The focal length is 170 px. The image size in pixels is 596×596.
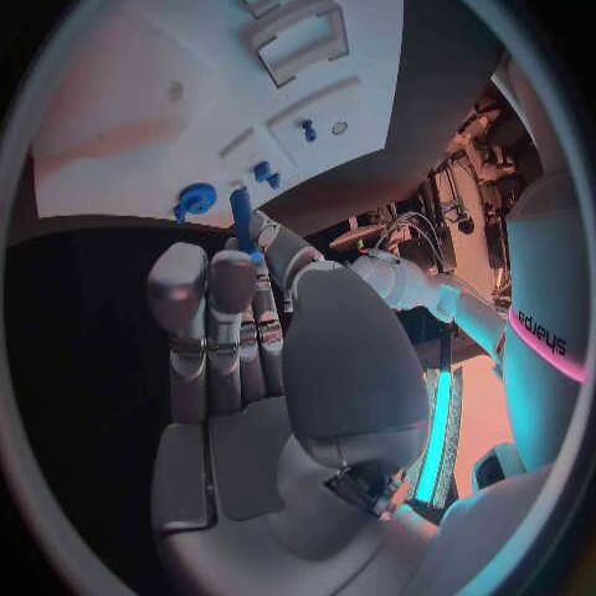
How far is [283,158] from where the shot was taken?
220 millimetres

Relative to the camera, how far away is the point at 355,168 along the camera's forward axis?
301 millimetres

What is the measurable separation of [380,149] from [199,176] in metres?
0.317

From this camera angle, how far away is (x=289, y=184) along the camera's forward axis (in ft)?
0.990

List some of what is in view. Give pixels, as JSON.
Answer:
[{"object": "board", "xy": [138, 124]}]

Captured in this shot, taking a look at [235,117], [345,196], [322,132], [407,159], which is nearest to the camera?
[235,117]

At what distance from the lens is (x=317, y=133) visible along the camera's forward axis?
182 mm

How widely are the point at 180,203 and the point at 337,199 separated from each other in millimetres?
401

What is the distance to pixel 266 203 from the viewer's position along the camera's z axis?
0.351 metres

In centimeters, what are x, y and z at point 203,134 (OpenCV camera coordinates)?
(-9.8, -13.9, 13.0)

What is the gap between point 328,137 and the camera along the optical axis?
7.62 inches

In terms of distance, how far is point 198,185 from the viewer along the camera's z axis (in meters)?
0.202

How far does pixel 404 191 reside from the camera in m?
0.476

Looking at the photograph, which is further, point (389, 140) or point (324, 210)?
point (324, 210)

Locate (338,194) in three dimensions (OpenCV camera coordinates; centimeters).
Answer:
(12.1, -22.4, 41.5)

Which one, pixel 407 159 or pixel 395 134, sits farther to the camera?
pixel 407 159

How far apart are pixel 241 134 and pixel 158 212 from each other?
0.586ft

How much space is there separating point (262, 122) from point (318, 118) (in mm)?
68
